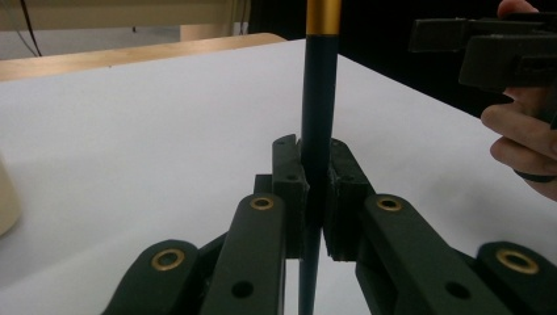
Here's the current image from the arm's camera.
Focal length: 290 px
the pen near column 318, row 118 camera depth	8.3 centimeters
straight-line distance the point at column 321, row 138 to the pen near column 318, row 118	0.6 centimeters
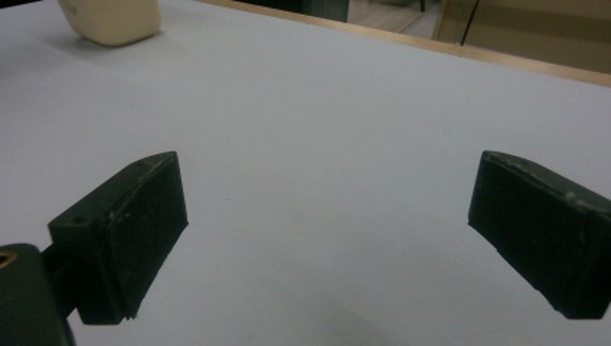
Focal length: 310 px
the cup near column 110, row 20 camera depth	33.3 centimeters
straight-line distance the cup near column 110, row 20 to the point at column 55, row 170	21.2 centimeters
